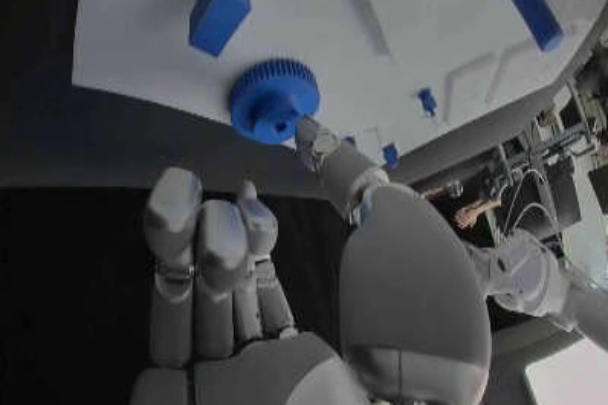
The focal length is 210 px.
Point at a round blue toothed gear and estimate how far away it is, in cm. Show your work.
Location: (266, 101)
Edges: (241, 134), (304, 66)
Size in pixels = √((304 - 241)² + (134 - 66)²) = 93 px
Real size ≈ 5.3 cm
Distance = focal length × real size / size in pixels = 210 × 5.3 / 93 = 12.0 cm
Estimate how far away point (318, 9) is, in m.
0.081
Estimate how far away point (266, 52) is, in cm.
9.8
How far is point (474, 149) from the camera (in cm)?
45.2
